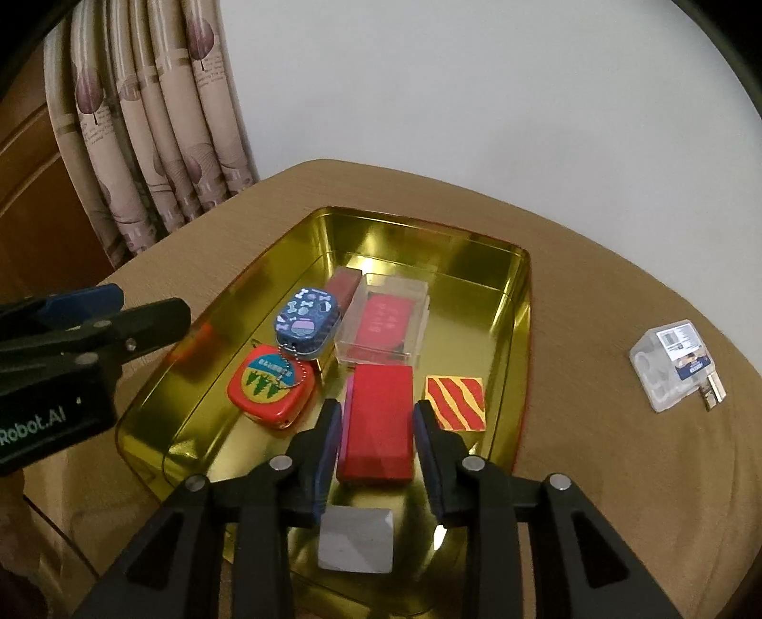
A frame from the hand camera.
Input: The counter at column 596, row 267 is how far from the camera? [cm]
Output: about 24.2 cm
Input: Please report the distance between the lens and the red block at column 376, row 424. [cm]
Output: about 13.1 cm
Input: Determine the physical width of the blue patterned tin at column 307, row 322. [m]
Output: about 0.035 m
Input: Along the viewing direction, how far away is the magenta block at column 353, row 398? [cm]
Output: about 14.1 cm
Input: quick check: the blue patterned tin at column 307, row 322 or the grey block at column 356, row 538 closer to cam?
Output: the grey block
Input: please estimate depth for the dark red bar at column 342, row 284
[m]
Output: about 0.210 m
